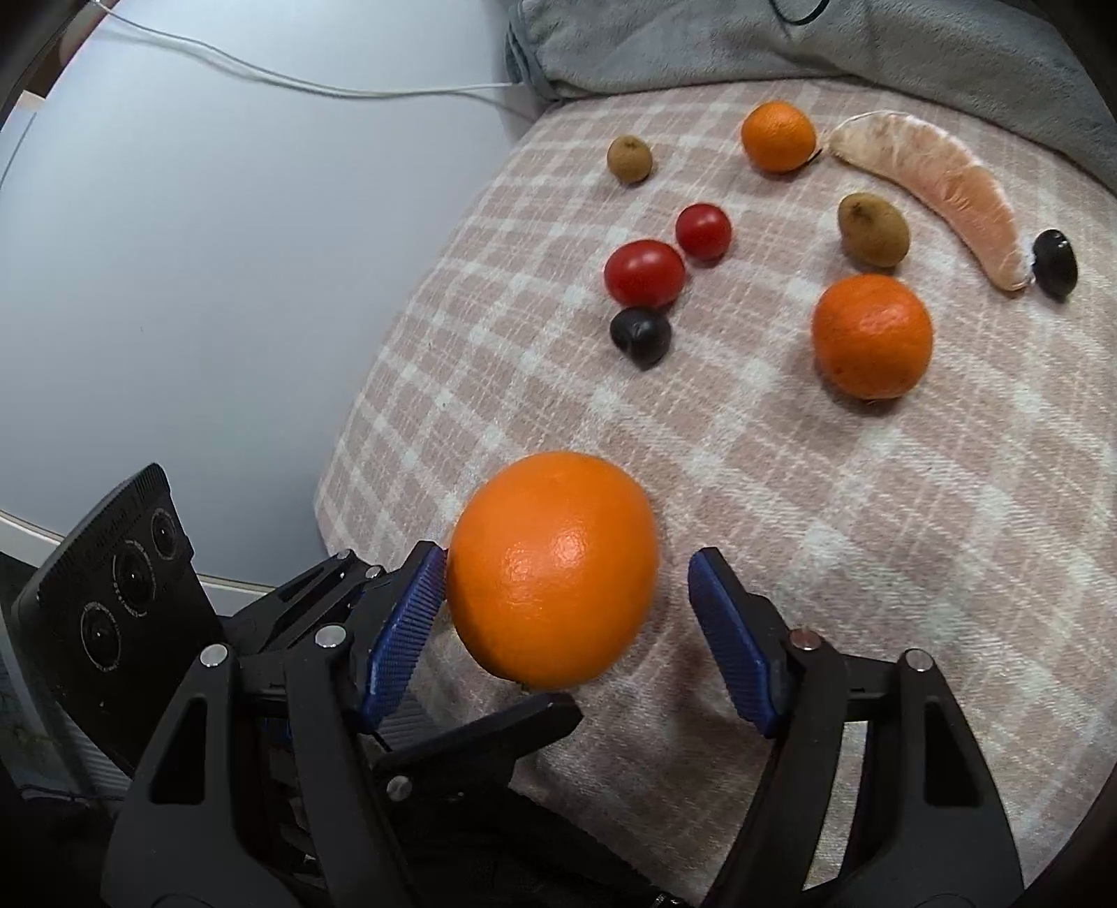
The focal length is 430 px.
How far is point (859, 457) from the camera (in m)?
0.11
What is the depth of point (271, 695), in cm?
5.6
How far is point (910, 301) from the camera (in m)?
0.08
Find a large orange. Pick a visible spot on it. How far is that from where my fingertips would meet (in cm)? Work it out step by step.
Where the fingertips would meet: pixel (564, 560), depth ≈ 12.9 cm
Large orange: pixel (551, 570), depth ≈ 10.0 cm
Forward = object depth − fingertip depth = 10.0 − 12.9 = -2.9 cm
Right of the fingertips ≈ -0.3 cm
Down from the fingertips ≈ -0.6 cm
Straight-line distance = √(forward² + right² + down²) = √((-2.9)² + (-0.3)² + (-0.6)²) = 3.0 cm
